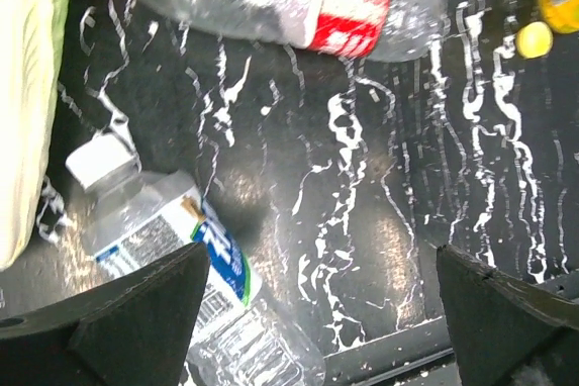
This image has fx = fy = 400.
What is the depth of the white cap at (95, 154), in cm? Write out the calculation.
True span ~ 1.9 cm
Opposite edges: (88, 142), (107, 173)
Span in the image = sqrt((107 - 88)**2 + (173 - 142)**2) = 36 px
Depth = focal length * true span / span in the image = 400 * 1.9 / 36 = 21.1 cm
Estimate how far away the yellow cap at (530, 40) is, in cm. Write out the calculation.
True span ~ 3.4 cm
Opposite edges: (516, 44), (552, 35)
Span in the image = sqrt((552 - 516)**2 + (44 - 35)**2) = 37 px
Depth = focal length * true span / span in the image = 400 * 3.4 / 37 = 36.8 cm
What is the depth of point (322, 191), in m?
0.307
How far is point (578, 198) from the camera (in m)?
0.408
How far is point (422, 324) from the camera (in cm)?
35.1
